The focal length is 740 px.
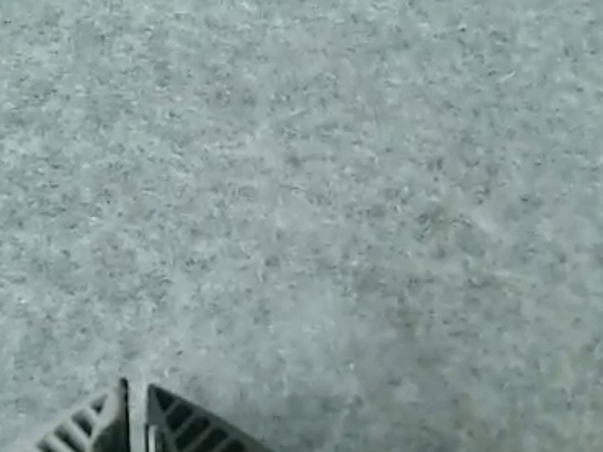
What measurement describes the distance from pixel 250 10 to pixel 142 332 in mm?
93

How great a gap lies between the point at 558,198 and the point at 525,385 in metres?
0.051

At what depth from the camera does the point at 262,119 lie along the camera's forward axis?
196 mm

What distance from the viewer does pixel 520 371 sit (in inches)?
7.50

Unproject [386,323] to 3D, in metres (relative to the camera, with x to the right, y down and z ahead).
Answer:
(0.021, 0.024, 0.186)

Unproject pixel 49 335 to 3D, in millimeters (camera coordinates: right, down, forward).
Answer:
(-58, 25, 167)

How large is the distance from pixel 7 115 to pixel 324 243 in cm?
8.6

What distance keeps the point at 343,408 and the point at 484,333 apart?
41mm

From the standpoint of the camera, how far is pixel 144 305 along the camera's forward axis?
17.4 cm

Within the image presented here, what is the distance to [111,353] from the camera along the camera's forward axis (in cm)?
16.9

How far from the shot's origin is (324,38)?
0.683ft

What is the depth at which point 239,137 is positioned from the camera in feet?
0.633

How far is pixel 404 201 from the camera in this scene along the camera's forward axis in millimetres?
198

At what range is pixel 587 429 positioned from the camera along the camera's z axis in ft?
0.622

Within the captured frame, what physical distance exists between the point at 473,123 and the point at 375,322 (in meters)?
0.063

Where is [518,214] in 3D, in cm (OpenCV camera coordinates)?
(5.6, -0.3, 20.4)

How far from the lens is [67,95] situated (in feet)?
0.610

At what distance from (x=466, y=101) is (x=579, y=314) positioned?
6.3 centimetres
